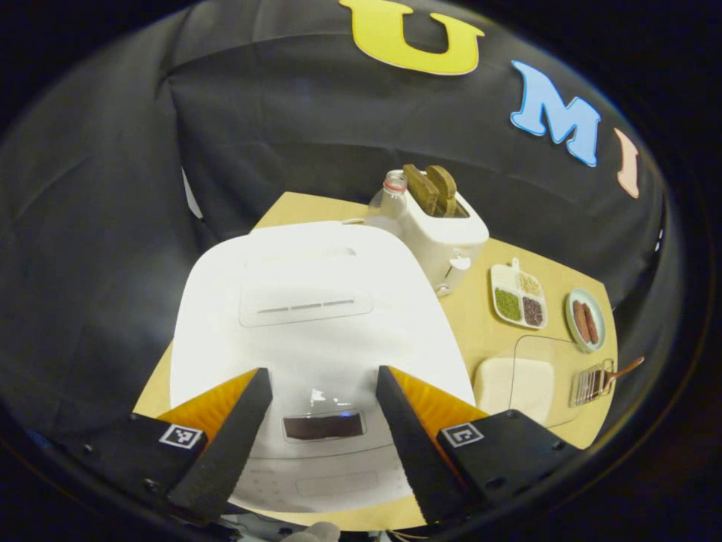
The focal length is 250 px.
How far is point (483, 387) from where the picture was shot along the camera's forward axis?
32.0cm

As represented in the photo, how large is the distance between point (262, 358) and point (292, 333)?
0.111 feet

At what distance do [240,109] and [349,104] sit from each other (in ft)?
0.927

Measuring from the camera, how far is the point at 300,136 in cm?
50.3

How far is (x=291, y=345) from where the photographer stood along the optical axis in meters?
0.173

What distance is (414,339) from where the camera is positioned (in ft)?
0.599

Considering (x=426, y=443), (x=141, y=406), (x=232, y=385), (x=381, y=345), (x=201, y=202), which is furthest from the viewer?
(x=201, y=202)

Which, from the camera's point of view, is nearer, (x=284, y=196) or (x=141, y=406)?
(x=141, y=406)

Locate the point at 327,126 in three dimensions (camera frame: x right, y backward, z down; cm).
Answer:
(-6.4, -48.1, -39.5)

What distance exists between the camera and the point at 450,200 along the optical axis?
1.184ft

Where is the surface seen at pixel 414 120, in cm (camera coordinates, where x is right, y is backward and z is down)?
(14.2, -45.5, -39.5)

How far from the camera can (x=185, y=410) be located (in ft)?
0.244

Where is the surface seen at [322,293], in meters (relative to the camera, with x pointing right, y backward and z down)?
(-0.034, -0.210, 0.022)

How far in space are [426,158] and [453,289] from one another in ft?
1.196

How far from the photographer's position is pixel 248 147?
20.50 inches

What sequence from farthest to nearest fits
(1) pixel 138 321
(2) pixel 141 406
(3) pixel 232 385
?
(1) pixel 138 321, (2) pixel 141 406, (3) pixel 232 385

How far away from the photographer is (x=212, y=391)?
0.327 ft

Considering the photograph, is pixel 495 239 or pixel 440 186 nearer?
pixel 440 186

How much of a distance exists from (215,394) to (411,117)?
63.2 cm

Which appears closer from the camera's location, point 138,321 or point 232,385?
point 232,385

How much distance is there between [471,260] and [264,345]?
33.7 centimetres

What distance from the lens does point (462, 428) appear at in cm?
7.2

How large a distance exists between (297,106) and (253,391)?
626 mm
